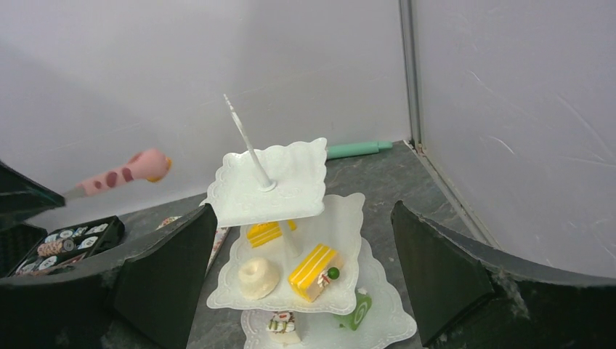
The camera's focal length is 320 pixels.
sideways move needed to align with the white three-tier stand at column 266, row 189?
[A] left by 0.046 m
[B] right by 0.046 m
A

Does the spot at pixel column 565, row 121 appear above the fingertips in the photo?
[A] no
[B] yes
B

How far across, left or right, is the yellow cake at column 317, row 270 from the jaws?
right by 0.015 m

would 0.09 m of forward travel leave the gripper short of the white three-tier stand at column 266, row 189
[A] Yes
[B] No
A

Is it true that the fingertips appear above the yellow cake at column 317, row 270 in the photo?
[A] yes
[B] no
A

